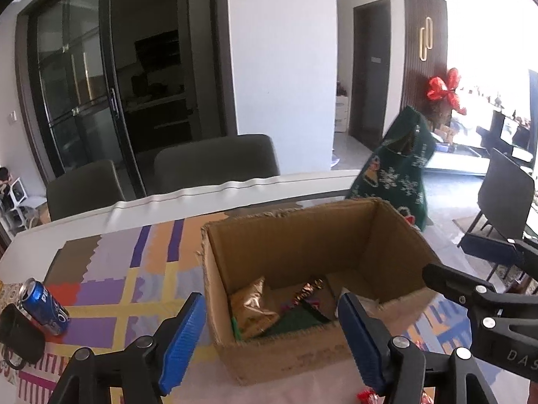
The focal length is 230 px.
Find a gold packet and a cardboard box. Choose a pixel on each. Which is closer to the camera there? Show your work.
Gold packet: pixel (250, 312), depth ≈ 28.1 cm
Cardboard box: pixel (360, 243), depth ≈ 33.1 cm
Compare the depths: 28.1 < 33.1
Closer to the camera: gold packet
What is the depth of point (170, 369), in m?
0.066
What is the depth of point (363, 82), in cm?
272.7
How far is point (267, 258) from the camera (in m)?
0.304
